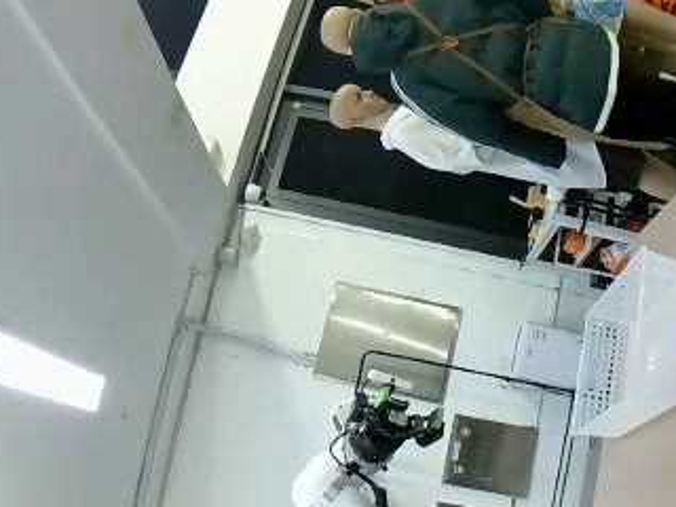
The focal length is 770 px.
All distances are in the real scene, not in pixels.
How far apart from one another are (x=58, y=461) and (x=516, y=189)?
2460 millimetres

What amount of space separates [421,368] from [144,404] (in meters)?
1.491

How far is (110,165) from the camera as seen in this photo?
2834 mm

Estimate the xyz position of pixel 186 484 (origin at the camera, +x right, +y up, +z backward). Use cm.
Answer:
(-81.9, -118.7, -386.1)

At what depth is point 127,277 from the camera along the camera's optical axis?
3159 mm

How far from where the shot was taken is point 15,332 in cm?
233.1

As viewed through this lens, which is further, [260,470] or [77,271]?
[260,470]

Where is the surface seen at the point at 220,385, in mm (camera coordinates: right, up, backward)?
(-635, -690, -4029)

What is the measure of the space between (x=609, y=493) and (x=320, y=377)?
305.7 cm

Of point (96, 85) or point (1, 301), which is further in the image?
point (96, 85)

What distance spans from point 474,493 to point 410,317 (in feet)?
3.335

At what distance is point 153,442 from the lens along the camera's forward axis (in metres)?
3.649

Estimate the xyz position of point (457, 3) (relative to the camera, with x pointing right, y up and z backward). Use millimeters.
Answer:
(334, 752, -2193)

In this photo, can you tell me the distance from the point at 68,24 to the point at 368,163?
2.388 m

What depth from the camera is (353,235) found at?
14.207ft

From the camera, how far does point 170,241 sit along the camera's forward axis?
356.6cm

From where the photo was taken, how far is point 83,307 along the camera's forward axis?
2.792 meters

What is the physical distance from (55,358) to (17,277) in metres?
0.426

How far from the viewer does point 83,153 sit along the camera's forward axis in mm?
2612

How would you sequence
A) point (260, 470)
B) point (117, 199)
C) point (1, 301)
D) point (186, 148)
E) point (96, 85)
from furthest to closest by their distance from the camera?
1. point (260, 470)
2. point (186, 148)
3. point (117, 199)
4. point (96, 85)
5. point (1, 301)

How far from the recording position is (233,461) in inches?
153.71

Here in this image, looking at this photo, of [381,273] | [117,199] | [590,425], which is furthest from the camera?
[381,273]
